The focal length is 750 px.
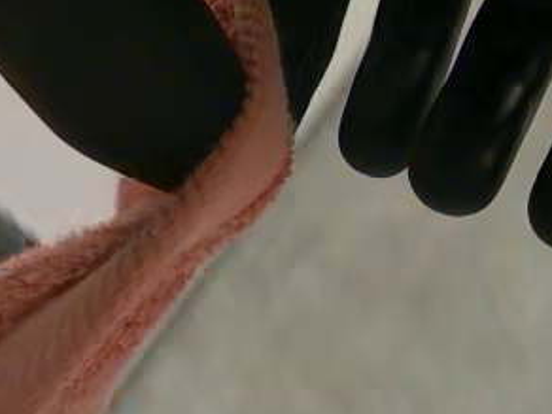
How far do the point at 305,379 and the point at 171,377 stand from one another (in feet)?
0.69

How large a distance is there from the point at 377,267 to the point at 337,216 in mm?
100

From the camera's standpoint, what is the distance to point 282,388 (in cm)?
87.6

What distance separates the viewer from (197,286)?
102.7 cm

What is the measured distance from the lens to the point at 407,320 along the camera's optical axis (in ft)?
2.69

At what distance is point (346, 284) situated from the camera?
88.9 cm

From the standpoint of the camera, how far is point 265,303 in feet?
3.11

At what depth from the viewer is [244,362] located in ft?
3.04

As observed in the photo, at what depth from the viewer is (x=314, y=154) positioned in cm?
101.1

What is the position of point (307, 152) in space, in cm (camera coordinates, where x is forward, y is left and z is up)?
(101.9, -4.4, 7.4)

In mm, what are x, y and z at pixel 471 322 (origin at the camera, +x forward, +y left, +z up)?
(777, -209, -123)

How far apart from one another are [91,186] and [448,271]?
435 millimetres

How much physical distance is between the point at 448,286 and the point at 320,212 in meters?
0.22

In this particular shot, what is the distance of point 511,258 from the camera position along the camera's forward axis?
78.2 cm

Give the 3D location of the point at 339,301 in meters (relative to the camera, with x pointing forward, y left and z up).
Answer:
(0.885, -0.077, -0.113)

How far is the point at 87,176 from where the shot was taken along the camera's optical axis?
2.995 ft
